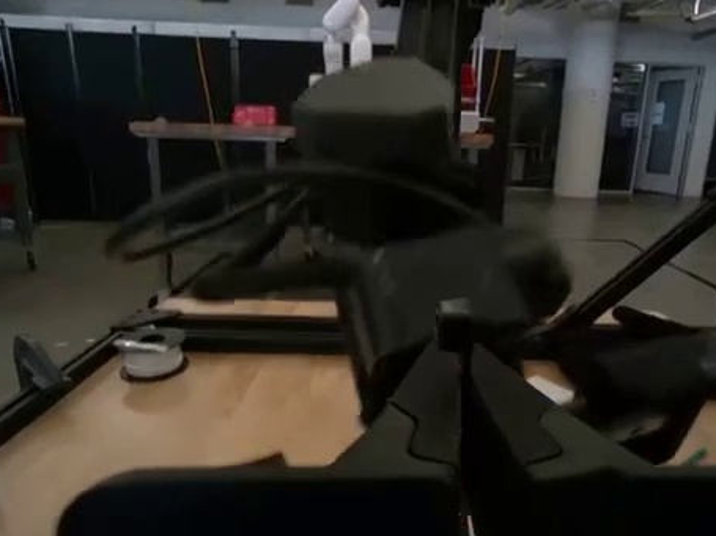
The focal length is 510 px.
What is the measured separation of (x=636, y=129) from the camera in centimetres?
480.5

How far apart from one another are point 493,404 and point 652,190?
18.865 ft

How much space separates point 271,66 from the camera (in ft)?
14.169

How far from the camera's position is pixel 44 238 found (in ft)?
14.215

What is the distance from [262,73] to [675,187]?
412.8 centimetres

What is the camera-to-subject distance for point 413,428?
67 mm

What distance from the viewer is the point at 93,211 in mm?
4500

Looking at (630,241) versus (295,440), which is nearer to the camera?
(295,440)

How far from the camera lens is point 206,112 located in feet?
14.409

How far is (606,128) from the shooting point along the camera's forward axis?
4825mm

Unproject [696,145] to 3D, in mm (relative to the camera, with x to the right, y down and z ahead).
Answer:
(3376, -1232, 4738)

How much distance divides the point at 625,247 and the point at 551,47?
2.193 m

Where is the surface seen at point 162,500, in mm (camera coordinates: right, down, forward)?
(-13, 16, 37)

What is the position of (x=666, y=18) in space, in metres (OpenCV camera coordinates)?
(2.923, -2.381, 4.535)

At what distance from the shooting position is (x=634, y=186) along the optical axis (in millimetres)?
4930

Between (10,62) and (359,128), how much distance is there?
5.215m

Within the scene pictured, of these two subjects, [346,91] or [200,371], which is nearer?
[346,91]

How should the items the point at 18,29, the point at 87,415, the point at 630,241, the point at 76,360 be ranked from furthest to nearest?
the point at 18,29 > the point at 630,241 > the point at 76,360 > the point at 87,415

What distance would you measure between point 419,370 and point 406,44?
0.304m

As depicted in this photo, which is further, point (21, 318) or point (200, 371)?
point (21, 318)

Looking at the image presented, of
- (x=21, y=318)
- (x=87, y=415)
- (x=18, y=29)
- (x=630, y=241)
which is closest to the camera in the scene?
(x=87, y=415)

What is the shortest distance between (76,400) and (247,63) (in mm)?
4278

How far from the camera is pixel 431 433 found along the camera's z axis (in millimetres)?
66
